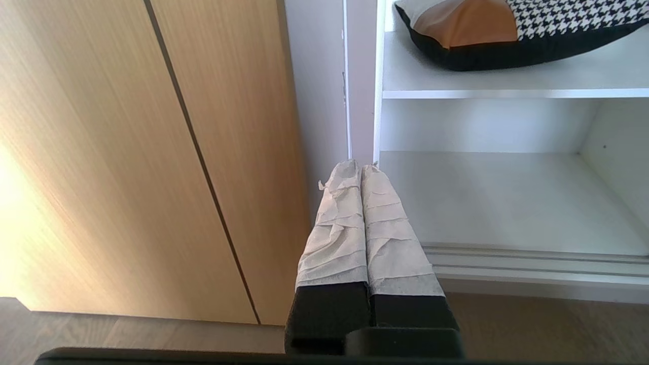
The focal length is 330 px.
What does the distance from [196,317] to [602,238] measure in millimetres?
1123

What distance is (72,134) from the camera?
1.726 ft

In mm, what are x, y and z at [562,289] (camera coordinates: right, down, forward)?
(633, 272, 868)

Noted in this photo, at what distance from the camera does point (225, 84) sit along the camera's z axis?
1.487ft

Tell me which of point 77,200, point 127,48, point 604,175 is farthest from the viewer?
point 604,175

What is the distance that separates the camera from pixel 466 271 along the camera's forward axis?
87.1cm

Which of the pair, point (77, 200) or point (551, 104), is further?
point (551, 104)

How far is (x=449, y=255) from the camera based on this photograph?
90.7cm

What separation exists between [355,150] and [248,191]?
225mm

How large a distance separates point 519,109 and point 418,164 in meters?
0.384

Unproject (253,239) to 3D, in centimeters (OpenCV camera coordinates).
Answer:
(-13.7, 10.1, 64.3)

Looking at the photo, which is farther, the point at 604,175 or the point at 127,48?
the point at 604,175

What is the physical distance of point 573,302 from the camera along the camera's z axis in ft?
2.868

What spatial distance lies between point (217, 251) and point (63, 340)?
62.1cm

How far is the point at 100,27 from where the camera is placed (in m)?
0.420

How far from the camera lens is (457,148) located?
4.076 feet

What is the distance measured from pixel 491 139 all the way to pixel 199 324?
1.146m

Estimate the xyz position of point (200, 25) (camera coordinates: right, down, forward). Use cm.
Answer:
(-15.5, -20.2, 41.1)

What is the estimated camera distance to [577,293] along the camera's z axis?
2.845 feet

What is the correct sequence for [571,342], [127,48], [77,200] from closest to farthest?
[127,48]
[77,200]
[571,342]

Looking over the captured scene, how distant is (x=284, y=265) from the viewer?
2.253ft

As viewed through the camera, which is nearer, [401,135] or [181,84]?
[181,84]

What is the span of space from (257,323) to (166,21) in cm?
72.0
